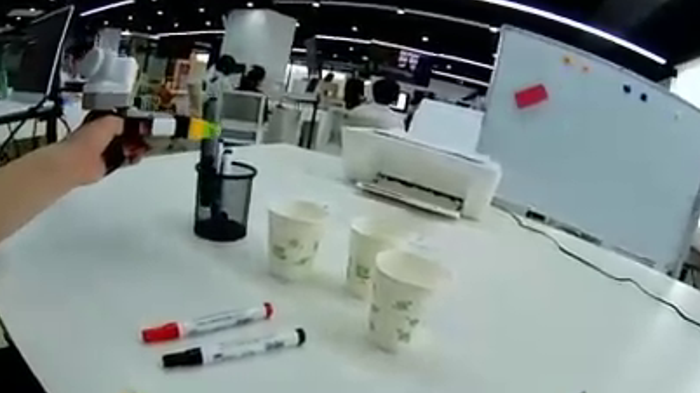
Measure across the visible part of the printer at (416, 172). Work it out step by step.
Real size: about 41.2 cm
Endpoints: (344, 153), (494, 193)
Apparent size = sqrt((494 - 344)^2 + (193 - 153)^2) = 155 px
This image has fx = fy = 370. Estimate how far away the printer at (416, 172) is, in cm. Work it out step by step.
Depth = focal length * real size / apparent size = 370 * 41.2 / 155 = 98.3 cm
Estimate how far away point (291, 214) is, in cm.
44.7
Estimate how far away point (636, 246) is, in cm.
102.7
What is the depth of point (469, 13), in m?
4.24
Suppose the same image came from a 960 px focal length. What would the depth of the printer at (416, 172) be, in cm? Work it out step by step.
Depth = focal length * real size / apparent size = 960 * 41.2 / 155 = 255.2 cm
